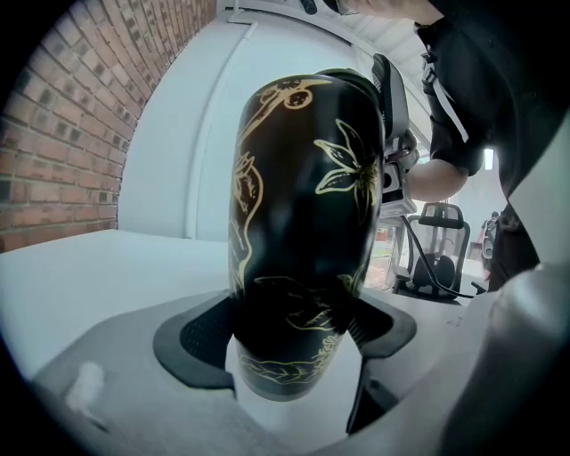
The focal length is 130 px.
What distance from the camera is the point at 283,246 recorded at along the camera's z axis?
0.199 ft

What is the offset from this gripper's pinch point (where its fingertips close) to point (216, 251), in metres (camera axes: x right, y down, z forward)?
(-0.222, 0.028, 0.265)

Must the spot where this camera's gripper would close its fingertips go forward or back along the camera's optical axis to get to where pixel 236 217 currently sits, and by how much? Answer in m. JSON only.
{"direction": "back", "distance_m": 0.038}

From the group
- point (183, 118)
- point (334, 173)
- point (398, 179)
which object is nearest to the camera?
point (334, 173)

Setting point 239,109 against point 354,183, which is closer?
point 354,183

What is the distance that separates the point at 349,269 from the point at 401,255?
6.327 ft

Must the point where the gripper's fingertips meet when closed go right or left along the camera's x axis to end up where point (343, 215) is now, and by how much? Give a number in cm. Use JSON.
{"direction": "right", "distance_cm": 1.8}

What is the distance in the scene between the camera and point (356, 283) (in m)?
0.071

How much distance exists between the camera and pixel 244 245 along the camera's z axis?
2.70 inches

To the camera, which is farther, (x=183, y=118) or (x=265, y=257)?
(x=183, y=118)

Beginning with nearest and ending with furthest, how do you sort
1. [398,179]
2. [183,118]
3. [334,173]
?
[334,173] < [398,179] < [183,118]

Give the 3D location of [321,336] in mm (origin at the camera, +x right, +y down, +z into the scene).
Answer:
(21, 71, 69)

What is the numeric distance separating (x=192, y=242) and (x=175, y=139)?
44.7 cm

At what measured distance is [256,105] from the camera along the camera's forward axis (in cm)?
6.0

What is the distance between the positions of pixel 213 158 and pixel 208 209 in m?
0.210

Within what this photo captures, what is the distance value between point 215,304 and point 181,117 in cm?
75.3

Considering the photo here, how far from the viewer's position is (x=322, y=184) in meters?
0.057

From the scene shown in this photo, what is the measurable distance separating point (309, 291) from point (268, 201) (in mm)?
48

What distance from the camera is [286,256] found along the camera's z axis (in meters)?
0.061

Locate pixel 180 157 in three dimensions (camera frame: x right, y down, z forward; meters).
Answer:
(-0.439, -0.277, 0.429)

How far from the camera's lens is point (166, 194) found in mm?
427

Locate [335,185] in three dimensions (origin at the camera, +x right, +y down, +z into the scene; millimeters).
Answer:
(22, -18, 58)

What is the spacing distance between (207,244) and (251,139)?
0.456m

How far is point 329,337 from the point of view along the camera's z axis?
0.072 m

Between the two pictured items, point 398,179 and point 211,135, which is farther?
point 211,135

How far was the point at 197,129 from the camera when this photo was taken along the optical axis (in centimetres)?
43.3

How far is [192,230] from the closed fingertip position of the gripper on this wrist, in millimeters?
525
